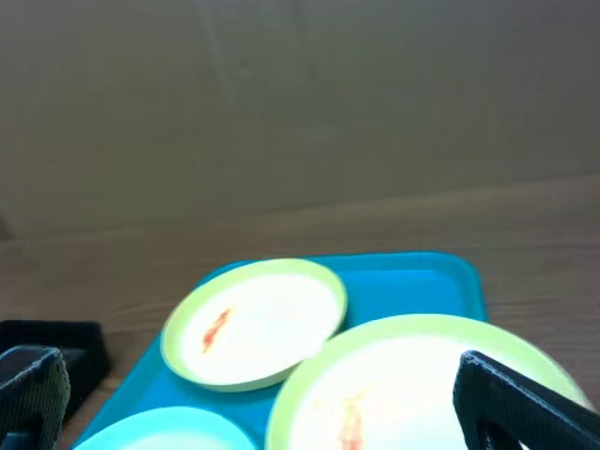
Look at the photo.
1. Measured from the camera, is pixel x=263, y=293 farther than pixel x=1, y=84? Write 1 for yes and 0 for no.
0
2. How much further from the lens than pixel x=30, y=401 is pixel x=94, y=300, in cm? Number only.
46.3
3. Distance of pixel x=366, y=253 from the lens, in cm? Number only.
49.5
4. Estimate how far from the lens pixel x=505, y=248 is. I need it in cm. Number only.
44.2
